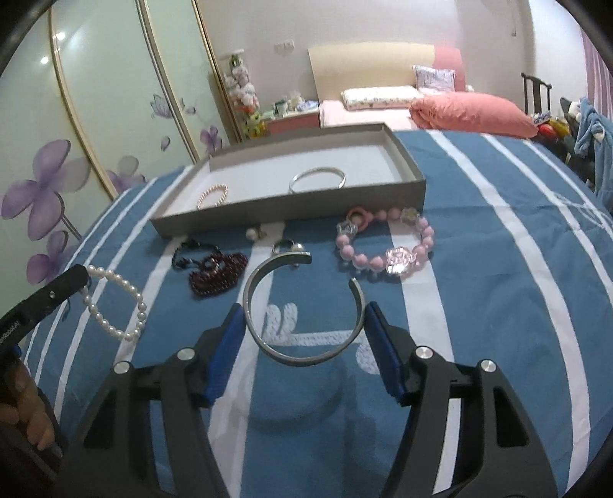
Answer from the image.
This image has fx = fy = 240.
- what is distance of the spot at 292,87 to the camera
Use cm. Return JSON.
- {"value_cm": 180.0}
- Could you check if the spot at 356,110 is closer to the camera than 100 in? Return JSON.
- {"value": true}
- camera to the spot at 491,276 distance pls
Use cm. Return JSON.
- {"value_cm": 14.5}
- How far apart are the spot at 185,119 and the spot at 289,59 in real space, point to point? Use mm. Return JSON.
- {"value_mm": 1105}
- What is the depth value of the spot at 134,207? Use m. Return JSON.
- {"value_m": 0.406}
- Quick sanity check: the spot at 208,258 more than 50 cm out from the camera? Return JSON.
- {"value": false}
